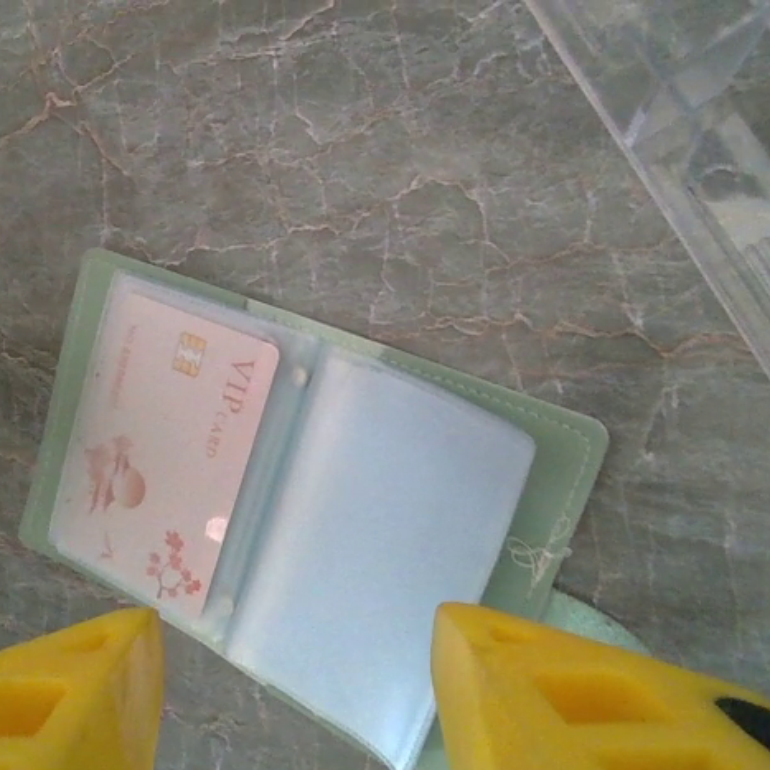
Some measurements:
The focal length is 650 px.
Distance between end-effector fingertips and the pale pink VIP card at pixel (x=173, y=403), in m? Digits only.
0.108

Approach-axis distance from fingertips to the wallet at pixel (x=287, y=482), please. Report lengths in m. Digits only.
0.082

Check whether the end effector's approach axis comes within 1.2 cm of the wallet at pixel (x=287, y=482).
nope

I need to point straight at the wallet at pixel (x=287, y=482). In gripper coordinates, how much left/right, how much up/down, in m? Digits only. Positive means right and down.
-0.002, 0.029

